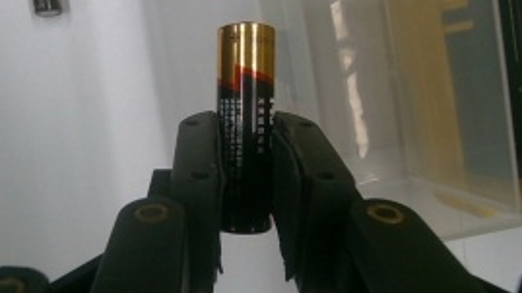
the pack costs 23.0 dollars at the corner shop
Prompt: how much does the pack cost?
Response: 23.0 dollars

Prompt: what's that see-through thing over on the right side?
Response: a clear plastic container

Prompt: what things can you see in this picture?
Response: a battery, gripper fingers, a clear plastic bin

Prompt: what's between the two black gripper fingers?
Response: a black and gold battery

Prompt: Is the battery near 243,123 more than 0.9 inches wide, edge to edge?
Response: Nope.

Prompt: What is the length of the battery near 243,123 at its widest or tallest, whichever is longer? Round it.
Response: 2 inches.

